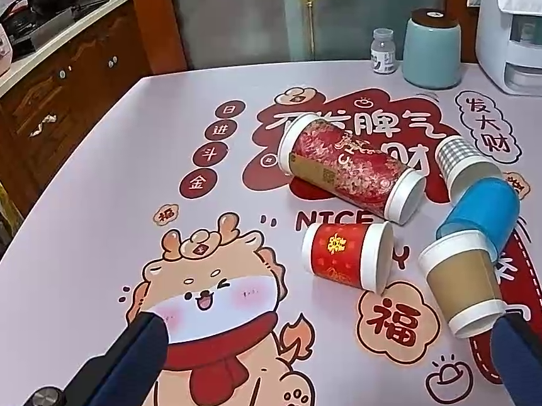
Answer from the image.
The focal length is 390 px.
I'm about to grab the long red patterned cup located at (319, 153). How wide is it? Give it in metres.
0.071m
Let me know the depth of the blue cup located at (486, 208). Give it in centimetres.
38.5cm
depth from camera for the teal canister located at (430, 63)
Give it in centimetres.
65.9cm
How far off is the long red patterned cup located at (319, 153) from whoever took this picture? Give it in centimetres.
45.2cm
